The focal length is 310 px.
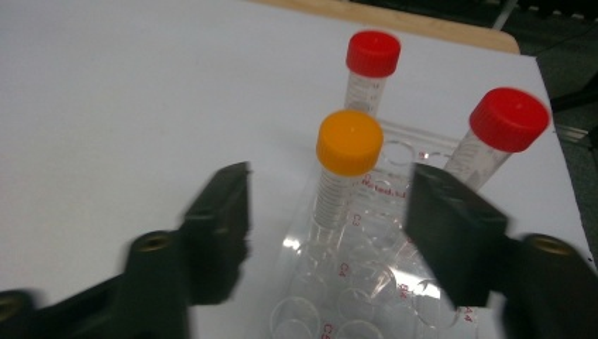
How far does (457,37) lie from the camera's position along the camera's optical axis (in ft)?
1.342

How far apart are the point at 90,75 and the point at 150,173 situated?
0.485ft

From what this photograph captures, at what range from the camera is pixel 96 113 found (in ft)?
0.878

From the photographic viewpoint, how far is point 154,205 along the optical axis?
0.215m

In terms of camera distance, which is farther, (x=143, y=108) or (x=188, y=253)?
(x=143, y=108)

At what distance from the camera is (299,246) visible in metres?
0.201

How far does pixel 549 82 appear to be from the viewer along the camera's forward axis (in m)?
1.353

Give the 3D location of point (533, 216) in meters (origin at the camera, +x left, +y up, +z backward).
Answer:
(-0.172, -0.035, -0.222)

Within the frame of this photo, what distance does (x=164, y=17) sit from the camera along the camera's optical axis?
0.371 metres

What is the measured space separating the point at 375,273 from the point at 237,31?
0.307 meters

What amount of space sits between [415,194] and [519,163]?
219 mm

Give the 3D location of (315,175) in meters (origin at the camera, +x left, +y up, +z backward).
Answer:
(-0.013, -0.005, -0.236)

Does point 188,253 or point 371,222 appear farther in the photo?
point 371,222

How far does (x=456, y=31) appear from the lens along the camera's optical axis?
1.371ft

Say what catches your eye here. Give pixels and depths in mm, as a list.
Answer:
- red-capped tubes [374,54]: 115 mm
- orange-capped tube [347,141]: 95 mm

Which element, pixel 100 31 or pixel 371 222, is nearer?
pixel 371 222

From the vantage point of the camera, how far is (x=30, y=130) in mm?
253

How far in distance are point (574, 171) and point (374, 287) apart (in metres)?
1.257
